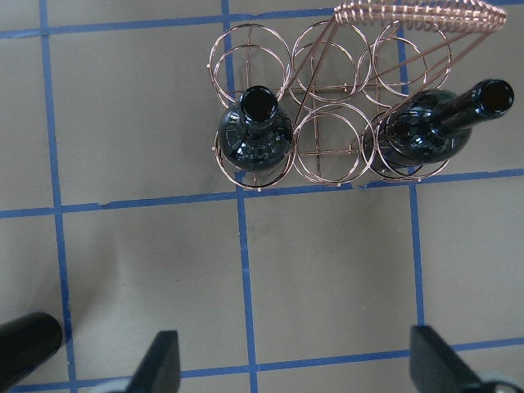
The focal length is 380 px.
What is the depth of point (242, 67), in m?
0.512
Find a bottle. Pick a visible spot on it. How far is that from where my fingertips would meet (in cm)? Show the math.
Where the fingertips would meet: at (292, 336), depth ≈ 16.0 cm
Bottle: at (255, 130), depth ≈ 28.7 cm
Forward = object depth - fingertip depth = 28.7 - 16.0 = 12.7 cm
Right of the fingertips ≈ -1.9 cm
Down from the fingertips ≈ -10.8 cm
Distance = sqrt(forward^2 + right^2 + down^2) = sqrt(12.7^2 + (-1.9)^2 + (-10.8)^2) = 16.8 cm
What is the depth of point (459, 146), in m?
0.349
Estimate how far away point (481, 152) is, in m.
0.526
